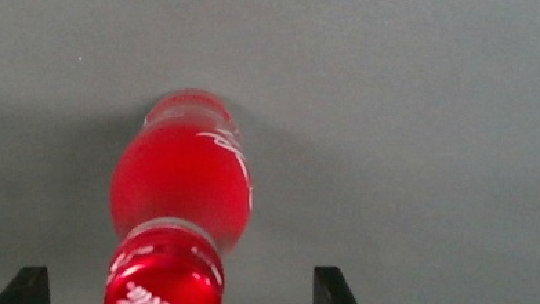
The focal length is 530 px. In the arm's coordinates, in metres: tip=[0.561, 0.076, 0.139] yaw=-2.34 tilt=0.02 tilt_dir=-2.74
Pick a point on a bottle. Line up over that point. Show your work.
Bottle: at (181, 190)
Where the gripper would land: (174, 282)
Gap right in the picture ≈ 0.003 m
Gap up in the picture ≈ 0.026 m
Picture right, in the arm's axes = (cos(yaw), sin(yaw)) = (cos(-2.34), sin(-2.34)) = (-0.696, -0.718)
Picture up, in the arm's axes = (-sin(yaw), cos(yaw)) = (0.718, -0.696)
Move = gap right × picture right + gap up × picture up = 0.003 × (-0.696, -0.718) + 0.026 × (0.718, -0.696) = (0.017, -0.020) m
New position = tip + move = (0.561, 0.076) + (0.017, -0.020) = (0.578, 0.056) m
Length of the move = √(0.017² + (-0.020)²) = 0.026 m
Lined up already (within 0.02 m)? 0.026 ≥ 0.02, so no
